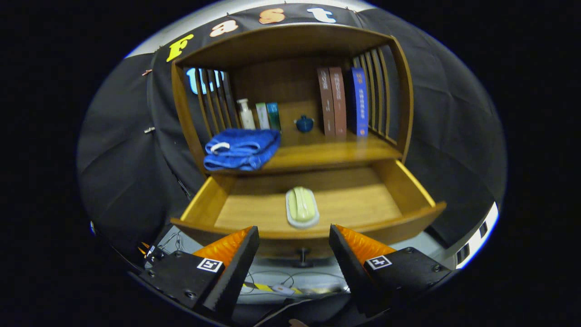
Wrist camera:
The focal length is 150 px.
Question: Locate the drawer and estimate the distance from the camera (centimeters).
Answer: 411,190, 24.9 cm

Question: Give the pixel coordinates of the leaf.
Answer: This image doesn't seem to have a leaf in it.

Question: What depth would a depth sensor at the camera report for the white soap dish? Report lengths in centimeters. Tell me briefly.
Answer: It's about 31.4 cm away.

Question: Find the wooden cabinet. Give the pixel, then the depth in centimeters.
Answer: 181,109, 26.3 cm

Question: Any folded blue towel in view?
Answer: Yes.

Question: how far is it the spot at 411,218 to the spot at 327,210
Report lengths in centimeters. Tell me briefly.
Answer: I'd say 21.3 cm.

Question: Quick one: the spot at 199,118 nearer the lens than the spot at 337,107?
Answer: No.

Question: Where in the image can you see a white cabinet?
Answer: The camera can't see the white cabinet from here.

